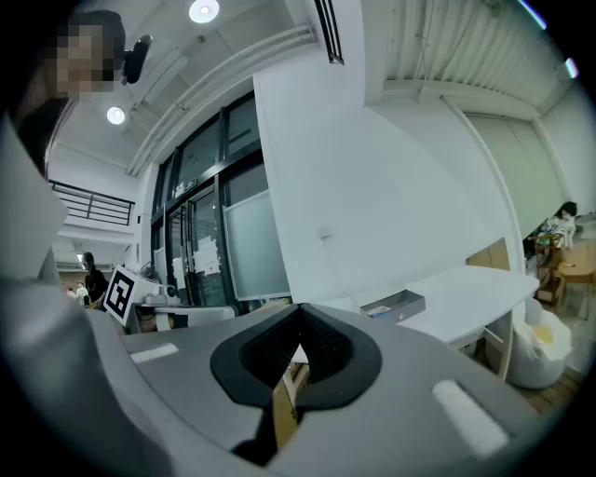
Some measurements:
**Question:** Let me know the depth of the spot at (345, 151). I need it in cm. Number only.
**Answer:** 105

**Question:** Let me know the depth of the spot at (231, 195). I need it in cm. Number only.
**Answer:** 179

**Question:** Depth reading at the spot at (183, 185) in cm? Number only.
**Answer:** 195

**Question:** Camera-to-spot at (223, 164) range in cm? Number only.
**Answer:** 174

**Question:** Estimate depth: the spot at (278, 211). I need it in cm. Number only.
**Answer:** 116

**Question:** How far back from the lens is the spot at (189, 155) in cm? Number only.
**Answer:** 231

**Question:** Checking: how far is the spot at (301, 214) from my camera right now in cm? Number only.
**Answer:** 111

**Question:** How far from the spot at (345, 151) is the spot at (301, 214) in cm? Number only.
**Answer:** 65

